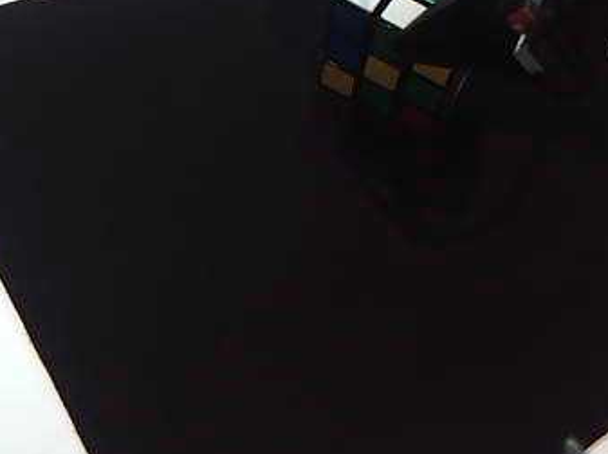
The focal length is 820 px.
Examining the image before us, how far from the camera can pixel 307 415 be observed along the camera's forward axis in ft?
0.986

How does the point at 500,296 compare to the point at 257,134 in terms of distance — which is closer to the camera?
the point at 500,296

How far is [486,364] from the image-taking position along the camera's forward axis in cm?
31.4

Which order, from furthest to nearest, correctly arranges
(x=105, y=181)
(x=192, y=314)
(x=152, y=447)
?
(x=105, y=181)
(x=192, y=314)
(x=152, y=447)

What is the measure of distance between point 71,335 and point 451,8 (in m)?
0.182

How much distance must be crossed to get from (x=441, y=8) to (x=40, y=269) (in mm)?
178

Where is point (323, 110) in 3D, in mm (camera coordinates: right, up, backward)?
(9, 51, -357)

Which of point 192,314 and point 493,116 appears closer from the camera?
point 192,314

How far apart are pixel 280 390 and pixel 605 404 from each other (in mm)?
122

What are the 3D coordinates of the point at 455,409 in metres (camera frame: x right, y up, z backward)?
(0.056, -0.067, -0.306)

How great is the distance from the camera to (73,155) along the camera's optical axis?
0.338m

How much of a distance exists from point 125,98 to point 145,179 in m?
0.041

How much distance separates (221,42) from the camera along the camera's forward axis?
369 millimetres

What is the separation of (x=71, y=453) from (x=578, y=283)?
201 mm

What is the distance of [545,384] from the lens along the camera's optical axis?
0.313 metres

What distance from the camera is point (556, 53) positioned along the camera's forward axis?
242 millimetres

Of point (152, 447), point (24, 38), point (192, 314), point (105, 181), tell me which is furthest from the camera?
point (24, 38)

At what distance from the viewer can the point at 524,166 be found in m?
0.353

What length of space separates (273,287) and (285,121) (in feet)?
0.251

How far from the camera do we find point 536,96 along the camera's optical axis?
37.1 centimetres

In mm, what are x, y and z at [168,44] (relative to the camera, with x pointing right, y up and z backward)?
(-61, 82, -366)

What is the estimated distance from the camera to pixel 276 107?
0.356 metres

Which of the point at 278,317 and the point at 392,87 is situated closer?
the point at 278,317
